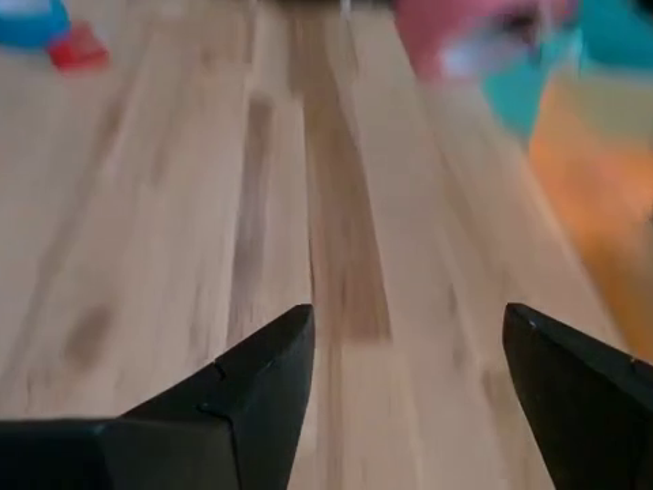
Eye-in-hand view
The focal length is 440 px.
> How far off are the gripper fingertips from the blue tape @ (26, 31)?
16.2 inches
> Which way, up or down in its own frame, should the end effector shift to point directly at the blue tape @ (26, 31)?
up
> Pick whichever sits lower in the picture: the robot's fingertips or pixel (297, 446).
pixel (297, 446)
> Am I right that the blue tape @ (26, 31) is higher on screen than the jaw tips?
yes
